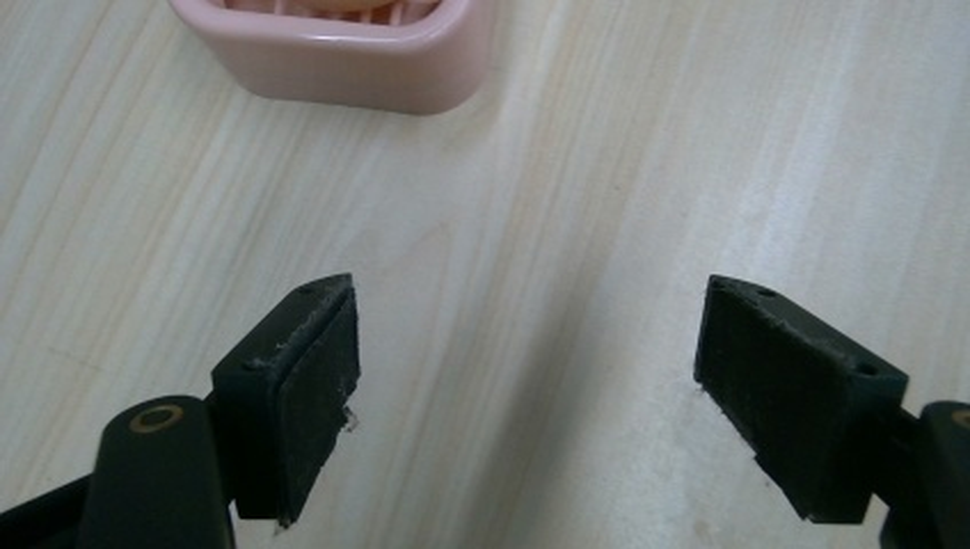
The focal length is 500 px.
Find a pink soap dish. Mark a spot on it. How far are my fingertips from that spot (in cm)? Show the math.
Where the fingertips would meet: at (530, 303), depth ≈ 11.2 cm
Pink soap dish: at (392, 58), depth ≈ 12.7 cm
Ahead = object depth − fingertip depth = 12.7 − 11.2 = 1.5 cm
Right of the fingertips ≈ -3.4 cm
Down from the fingertips ≈ -6.2 cm
Distance = √(ahead² + right² + down²) = √(1.5² + (-3.4)² + (-6.2)²) = 7.2 cm
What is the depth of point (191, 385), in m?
0.146
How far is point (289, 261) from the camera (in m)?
0.150
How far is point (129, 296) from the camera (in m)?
0.151
